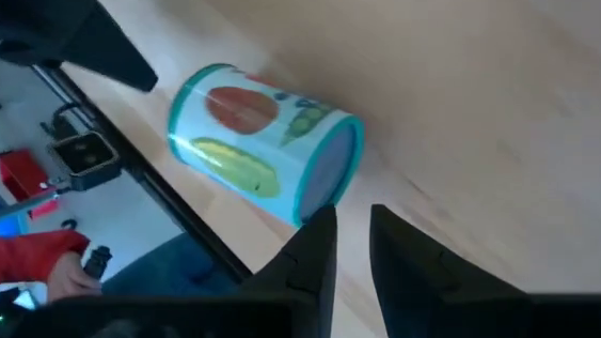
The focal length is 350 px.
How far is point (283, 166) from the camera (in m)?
0.141
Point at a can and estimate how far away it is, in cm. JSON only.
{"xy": [274, 143], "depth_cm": 14.3}
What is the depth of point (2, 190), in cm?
210.1
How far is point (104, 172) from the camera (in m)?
0.325
